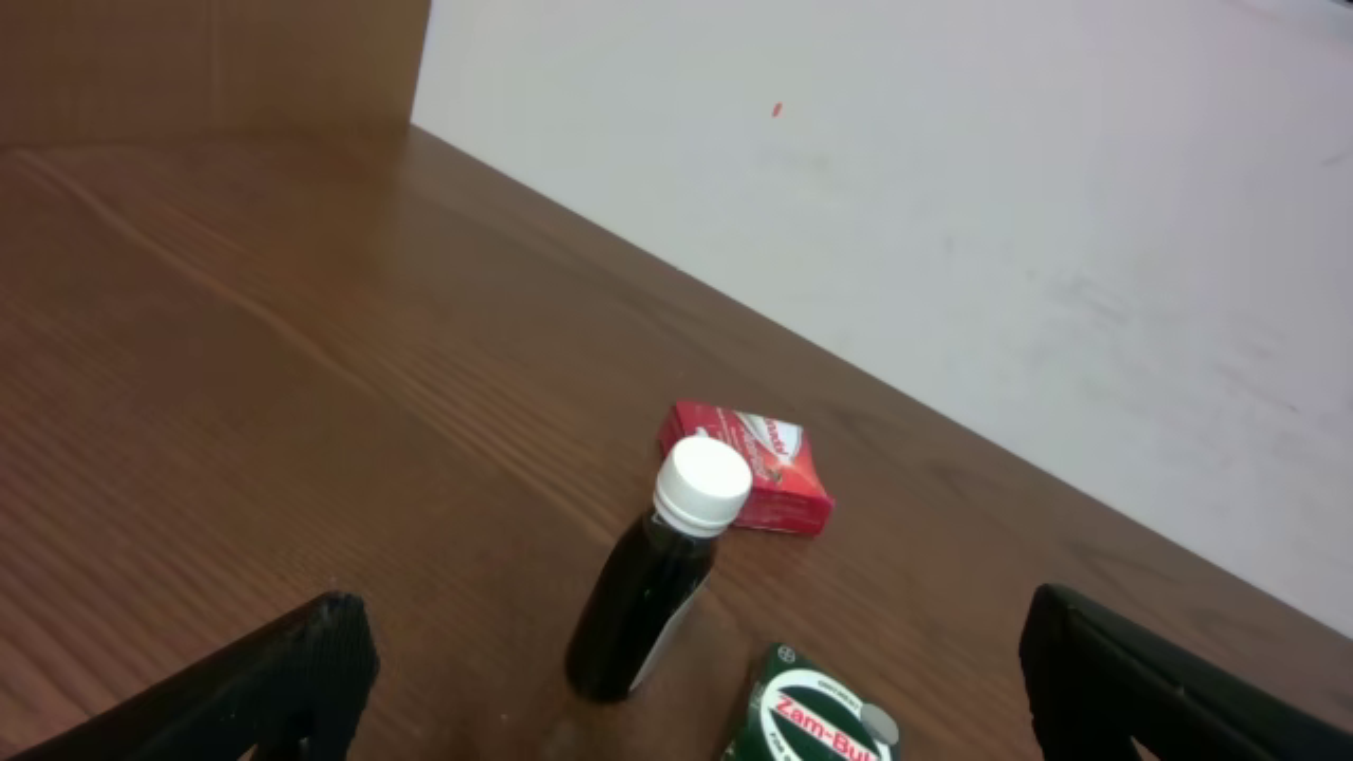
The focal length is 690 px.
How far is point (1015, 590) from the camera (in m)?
0.436
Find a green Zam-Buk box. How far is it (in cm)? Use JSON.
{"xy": [810, 721], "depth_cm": 26.3}
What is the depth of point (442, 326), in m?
0.438
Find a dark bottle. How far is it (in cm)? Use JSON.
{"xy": [660, 561], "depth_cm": 22.8}
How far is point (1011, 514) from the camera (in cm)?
51.3
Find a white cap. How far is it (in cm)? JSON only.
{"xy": [702, 489], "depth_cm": 21.7}
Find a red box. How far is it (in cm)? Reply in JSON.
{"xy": [787, 506], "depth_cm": 37.7}
